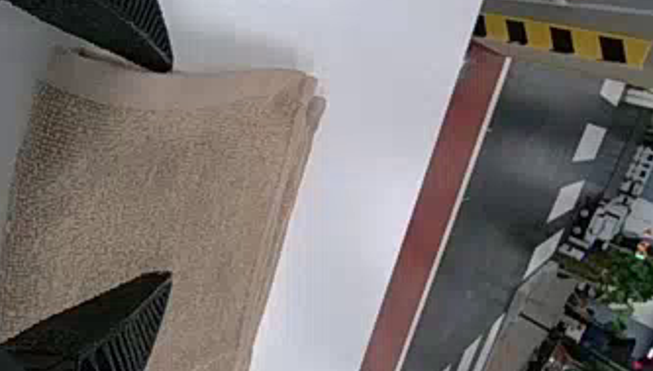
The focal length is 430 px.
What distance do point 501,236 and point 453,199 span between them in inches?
64.31

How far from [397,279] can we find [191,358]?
101.13 inches

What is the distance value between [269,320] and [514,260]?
5344 millimetres

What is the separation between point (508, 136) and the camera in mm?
3289

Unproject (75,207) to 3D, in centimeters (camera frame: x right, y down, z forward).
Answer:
(-10.5, 0.9, 18.0)

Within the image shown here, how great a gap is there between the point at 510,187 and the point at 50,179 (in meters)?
4.143

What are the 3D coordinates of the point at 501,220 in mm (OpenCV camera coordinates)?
(1676, 337, 4034)

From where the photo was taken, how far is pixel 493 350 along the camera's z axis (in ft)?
19.959

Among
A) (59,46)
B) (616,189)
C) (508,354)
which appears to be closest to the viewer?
(59,46)

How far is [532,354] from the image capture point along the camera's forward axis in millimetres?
9639

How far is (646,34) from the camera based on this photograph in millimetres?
1479

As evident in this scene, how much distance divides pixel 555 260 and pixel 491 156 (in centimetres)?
535.5

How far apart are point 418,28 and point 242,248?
0.230 metres

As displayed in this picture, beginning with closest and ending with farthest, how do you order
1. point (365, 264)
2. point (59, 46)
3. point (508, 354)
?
1. point (59, 46)
2. point (365, 264)
3. point (508, 354)

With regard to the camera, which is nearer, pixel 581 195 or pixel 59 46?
pixel 59 46

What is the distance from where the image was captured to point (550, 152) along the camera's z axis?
4.480m

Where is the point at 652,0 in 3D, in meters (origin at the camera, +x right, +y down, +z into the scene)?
(1.144, -0.648, 1.424)

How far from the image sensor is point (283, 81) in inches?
9.61

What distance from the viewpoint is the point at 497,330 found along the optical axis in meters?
5.892

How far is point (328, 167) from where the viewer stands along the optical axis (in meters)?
0.336

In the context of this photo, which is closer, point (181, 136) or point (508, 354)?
point (181, 136)

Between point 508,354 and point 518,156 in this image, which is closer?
point 518,156

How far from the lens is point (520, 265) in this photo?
5501mm
